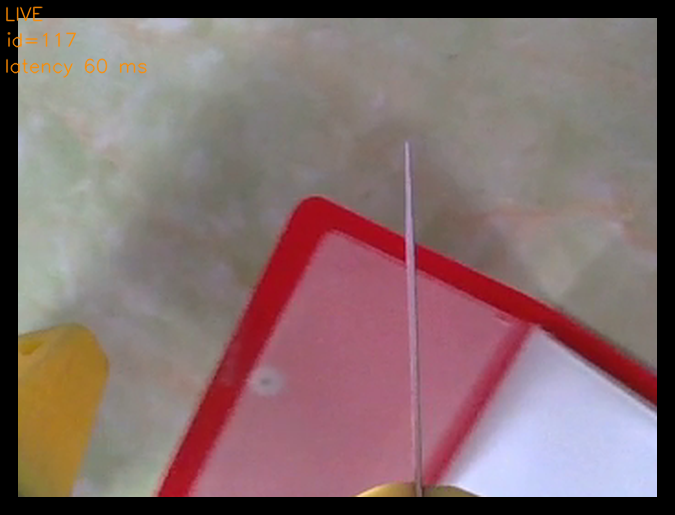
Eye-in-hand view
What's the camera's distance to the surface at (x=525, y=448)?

It's roughly 19.2 cm from the lens.

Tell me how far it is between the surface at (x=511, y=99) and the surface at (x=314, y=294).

~8.3 cm

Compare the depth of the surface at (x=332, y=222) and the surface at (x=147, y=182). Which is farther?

It would be the surface at (x=147, y=182).

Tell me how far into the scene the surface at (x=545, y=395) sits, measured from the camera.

It's about 19.0 cm away.

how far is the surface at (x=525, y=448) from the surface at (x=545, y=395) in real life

Straight line: 1.6 cm.

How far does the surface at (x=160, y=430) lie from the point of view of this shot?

Looks like 28.4 cm.

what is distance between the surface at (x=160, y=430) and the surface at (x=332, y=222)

13.8 cm or so.

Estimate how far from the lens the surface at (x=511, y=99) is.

Around 20.9 cm.

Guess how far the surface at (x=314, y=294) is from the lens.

19.4 cm from the camera.

